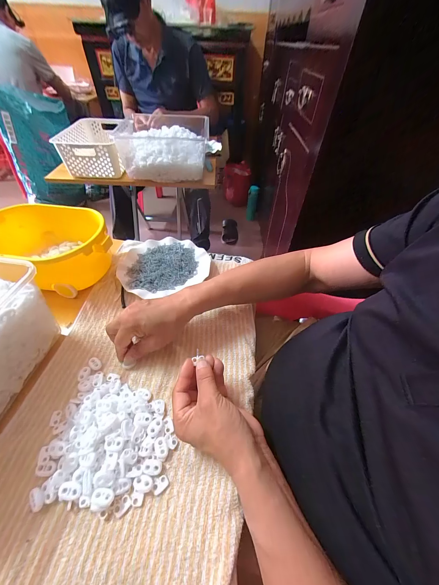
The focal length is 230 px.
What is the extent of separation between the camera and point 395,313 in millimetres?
233

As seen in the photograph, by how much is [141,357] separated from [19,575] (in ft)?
0.750

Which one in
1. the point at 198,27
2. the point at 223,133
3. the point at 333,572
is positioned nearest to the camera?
the point at 333,572

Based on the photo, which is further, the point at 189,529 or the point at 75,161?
the point at 75,161

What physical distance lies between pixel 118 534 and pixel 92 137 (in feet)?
3.850

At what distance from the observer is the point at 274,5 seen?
1.122 metres

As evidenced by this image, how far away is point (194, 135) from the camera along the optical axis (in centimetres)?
87.7

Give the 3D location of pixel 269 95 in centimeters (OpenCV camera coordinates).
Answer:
(25.1, -98.3, 112.5)

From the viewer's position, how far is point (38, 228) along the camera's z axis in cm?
49.2

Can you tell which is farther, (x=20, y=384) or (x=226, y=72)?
(x=226, y=72)

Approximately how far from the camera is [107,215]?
6.098ft

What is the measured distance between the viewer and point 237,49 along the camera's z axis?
55.28 inches

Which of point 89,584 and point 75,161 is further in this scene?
point 75,161

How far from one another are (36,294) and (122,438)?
22.1 centimetres

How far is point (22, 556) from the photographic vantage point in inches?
8.83

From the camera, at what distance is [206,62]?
1.346m

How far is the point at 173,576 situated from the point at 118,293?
0.398 m

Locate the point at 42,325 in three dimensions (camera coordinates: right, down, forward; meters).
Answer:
(-0.262, 0.048, 0.333)

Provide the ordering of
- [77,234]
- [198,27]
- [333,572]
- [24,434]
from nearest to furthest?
[333,572], [24,434], [77,234], [198,27]

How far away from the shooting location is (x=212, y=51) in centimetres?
135.7

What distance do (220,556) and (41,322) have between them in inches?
14.08

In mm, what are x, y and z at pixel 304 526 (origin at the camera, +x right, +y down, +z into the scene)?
(80, 219, 211)

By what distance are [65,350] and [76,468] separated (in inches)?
6.78
